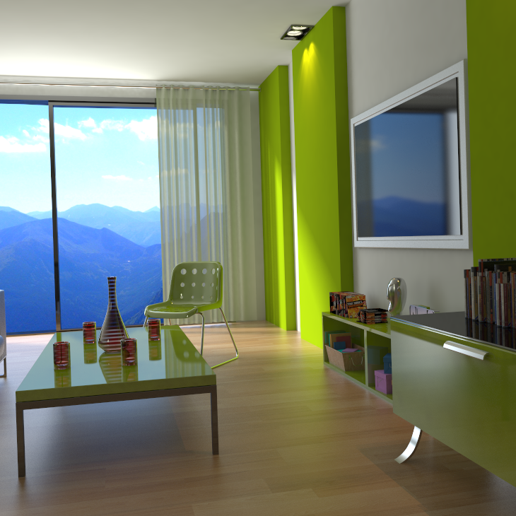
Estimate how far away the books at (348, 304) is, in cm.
433.7
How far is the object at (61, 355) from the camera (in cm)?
294.5
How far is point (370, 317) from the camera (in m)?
3.902
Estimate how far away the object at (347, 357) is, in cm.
435.9
